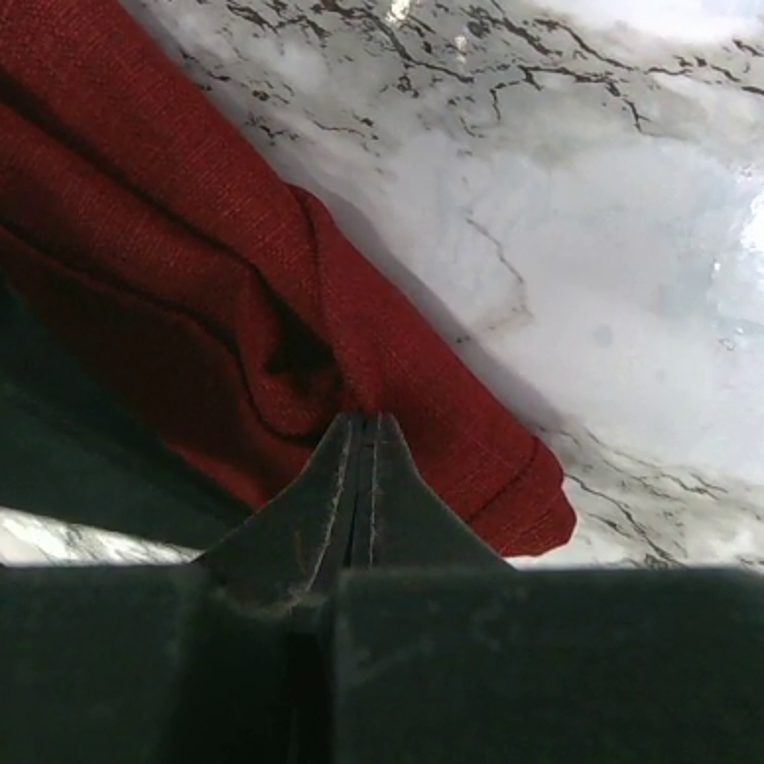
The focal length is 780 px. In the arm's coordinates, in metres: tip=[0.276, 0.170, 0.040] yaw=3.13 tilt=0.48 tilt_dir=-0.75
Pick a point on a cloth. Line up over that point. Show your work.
Cloth: at (203, 282)
Going straight down, the gripper lands at: (414, 361)
Error right in the picture ≈ -0.036 m
Error up in the picture ≈ 0.023 m
Picture right, in the arm's axes = (cos(yaw), sin(yaw)) = (cos(3.13), sin(3.13)) = (-1.000, 0.012)
Picture up, in the arm's axes = (-sin(yaw), cos(yaw)) = (-0.012, -1.000)
Move = error right · picture right + error up · picture up = -0.036 · (-1.000, 0.012) + 0.023 · (-0.012, -1.000) = (0.036, -0.023) m
Target = tip + move = (0.276, 0.170) + (0.036, -0.023) = (0.312, 0.147) m
Distance to move = √(0.036² + (-0.023)²) = 0.043 m
Already lined up (within 0.02 m)? 0.043 ≥ 0.02, so no
